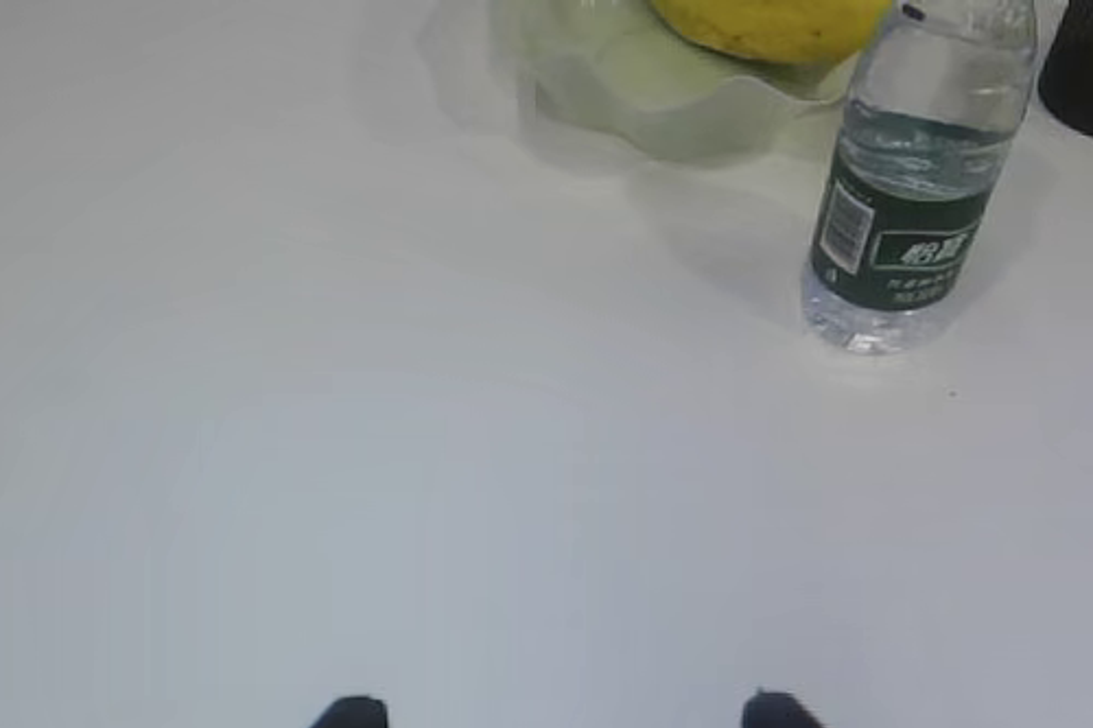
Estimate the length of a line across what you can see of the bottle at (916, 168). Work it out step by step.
Physical size ≈ 5.6 cm
Edges: (835, 148), (992, 188)
Apparent size = √((992 − 835)² + (188 − 148)²) = 162 px
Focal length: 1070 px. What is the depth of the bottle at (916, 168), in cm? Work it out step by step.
Depth = focal length × physical size / apparent size = 1070 × 5.6 / 162 = 37.0 cm
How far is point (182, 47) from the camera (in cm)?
59.5
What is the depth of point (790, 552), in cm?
39.6
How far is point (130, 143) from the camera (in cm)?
54.5
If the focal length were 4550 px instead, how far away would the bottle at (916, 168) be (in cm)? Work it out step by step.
Depth = focal length × physical size / apparent size = 4550 × 5.6 / 162 = 157.3 cm
